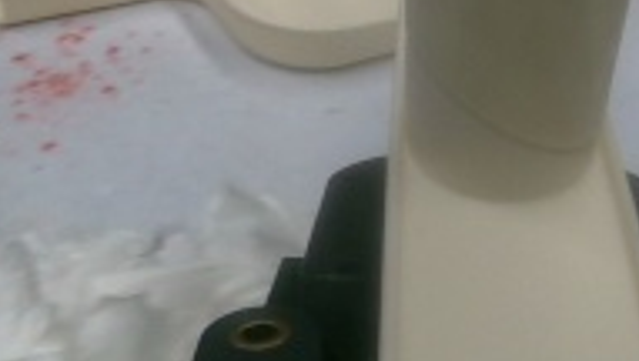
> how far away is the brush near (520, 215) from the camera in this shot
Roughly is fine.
Roughly 9 cm
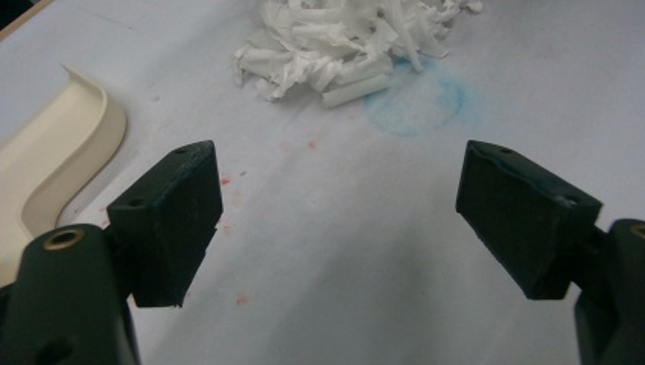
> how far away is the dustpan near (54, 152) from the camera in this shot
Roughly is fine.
Roughly 21 cm
